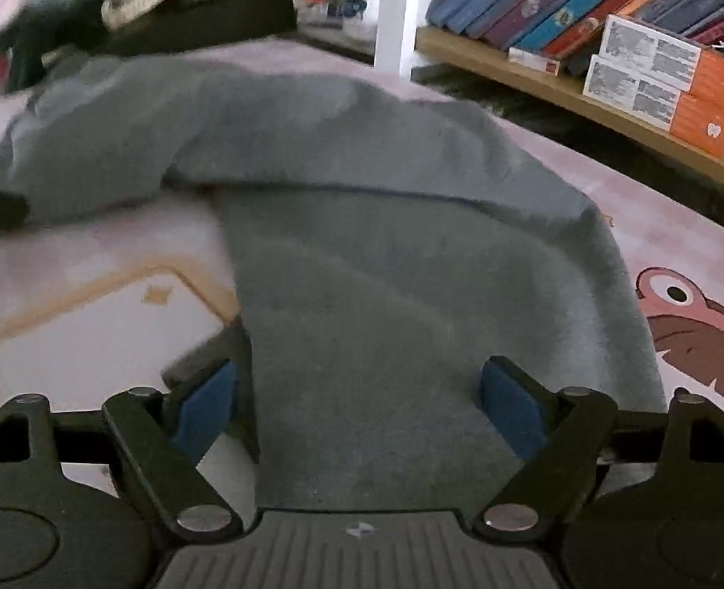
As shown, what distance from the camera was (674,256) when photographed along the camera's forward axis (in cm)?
29.7

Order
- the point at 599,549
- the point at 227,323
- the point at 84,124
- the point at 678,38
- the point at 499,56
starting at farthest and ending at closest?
the point at 499,56, the point at 678,38, the point at 84,124, the point at 227,323, the point at 599,549

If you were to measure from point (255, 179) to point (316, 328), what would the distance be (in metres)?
0.119

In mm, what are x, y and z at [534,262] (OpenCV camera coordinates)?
(81, -14, 235)

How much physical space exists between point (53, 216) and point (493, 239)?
0.241m

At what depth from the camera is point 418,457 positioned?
0.497ft

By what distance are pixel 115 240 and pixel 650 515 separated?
268 mm

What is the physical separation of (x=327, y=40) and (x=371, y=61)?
7.4cm

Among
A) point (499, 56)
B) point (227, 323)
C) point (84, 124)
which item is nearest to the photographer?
point (227, 323)

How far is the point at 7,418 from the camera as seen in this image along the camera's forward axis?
0.073 metres

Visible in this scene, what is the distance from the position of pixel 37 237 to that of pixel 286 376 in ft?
0.601

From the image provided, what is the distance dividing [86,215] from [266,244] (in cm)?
11.7

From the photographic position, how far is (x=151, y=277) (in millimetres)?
237

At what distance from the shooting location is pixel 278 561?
0.052m

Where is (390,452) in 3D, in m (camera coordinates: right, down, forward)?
(0.009, 0.048, 0.153)

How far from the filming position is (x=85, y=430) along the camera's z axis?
0.079 m

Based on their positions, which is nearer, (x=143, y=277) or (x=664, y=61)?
(x=143, y=277)

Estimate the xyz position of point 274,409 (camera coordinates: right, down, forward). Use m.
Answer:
(-0.028, 0.037, 0.164)

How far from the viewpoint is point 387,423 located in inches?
6.32

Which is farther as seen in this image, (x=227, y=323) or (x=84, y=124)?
(x=84, y=124)

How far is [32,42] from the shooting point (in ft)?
1.542

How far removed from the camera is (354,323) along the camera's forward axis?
0.192 meters

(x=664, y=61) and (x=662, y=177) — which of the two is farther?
(x=662, y=177)
